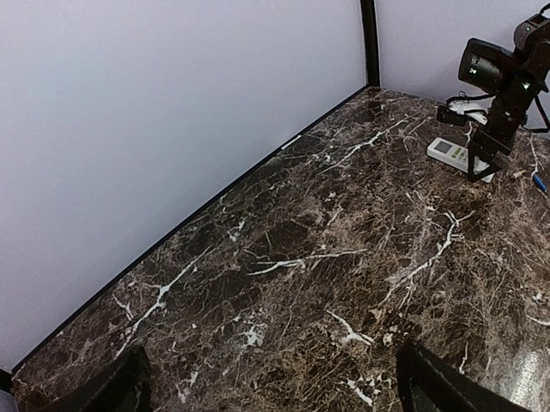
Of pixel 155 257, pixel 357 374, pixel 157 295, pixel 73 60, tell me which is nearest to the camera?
pixel 357 374

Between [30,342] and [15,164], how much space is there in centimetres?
32.9

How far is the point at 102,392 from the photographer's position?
2.38 inches

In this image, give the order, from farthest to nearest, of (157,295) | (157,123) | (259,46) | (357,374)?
(259,46) → (157,123) → (157,295) → (357,374)

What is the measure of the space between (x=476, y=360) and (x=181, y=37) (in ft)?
1.985

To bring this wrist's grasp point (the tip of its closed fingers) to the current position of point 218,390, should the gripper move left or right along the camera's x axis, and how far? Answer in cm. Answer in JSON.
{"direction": "left", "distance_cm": 5.9}

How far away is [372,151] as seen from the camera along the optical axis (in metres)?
0.546

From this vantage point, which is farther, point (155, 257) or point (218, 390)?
point (155, 257)

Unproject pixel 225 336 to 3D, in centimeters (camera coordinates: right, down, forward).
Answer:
(-5.3, 16.3, 34.4)

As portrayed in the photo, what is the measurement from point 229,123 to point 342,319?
396 mm

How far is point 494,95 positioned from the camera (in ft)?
1.063

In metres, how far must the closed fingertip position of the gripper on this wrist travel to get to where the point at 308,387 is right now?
0.237

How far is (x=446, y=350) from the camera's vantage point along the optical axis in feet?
0.864

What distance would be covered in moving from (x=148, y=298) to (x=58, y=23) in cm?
42.0

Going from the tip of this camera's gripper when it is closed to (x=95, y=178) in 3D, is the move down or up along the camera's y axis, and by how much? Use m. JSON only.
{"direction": "up", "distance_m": 0.097}

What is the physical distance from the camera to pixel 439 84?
684mm

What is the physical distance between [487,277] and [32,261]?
66.3 cm

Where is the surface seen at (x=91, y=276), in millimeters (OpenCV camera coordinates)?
(-307, 121, 441)

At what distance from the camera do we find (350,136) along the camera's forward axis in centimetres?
59.9

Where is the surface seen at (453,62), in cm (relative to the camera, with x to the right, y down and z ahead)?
(49.6, -38.7, 61.4)

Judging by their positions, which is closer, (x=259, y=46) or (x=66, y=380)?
(x=66, y=380)

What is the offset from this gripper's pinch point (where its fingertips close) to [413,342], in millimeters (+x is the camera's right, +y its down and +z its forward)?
(163, 100, 190)

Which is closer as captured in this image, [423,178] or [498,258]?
[498,258]

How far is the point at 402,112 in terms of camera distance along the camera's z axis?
0.634 meters

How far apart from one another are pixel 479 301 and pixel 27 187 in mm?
625

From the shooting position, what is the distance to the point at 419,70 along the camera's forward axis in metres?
0.705

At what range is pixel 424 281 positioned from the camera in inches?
13.12
